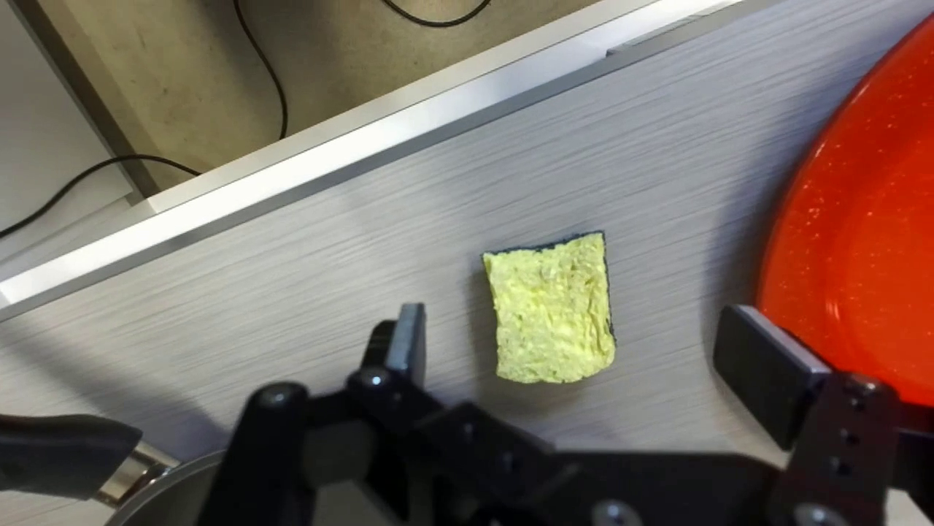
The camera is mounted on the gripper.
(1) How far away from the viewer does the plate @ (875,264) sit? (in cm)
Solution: 24 cm
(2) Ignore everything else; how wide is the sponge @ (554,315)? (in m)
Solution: 0.05 m
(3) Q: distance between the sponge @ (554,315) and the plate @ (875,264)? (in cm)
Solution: 14 cm
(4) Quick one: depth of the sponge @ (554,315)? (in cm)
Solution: 24 cm
